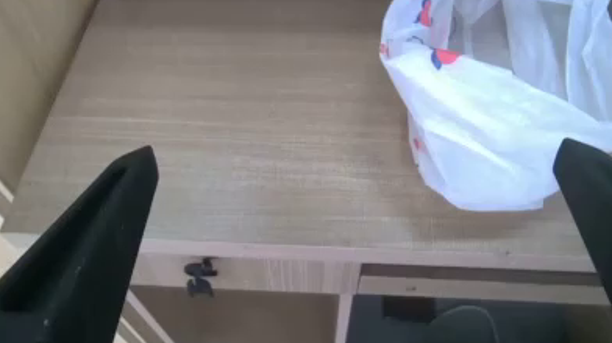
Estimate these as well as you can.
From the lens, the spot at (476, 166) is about forty-one centimetres away.
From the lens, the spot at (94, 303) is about nine centimetres away.
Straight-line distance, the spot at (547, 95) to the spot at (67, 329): thirty-eight centimetres.
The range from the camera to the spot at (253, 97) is fifty-four centimetres.
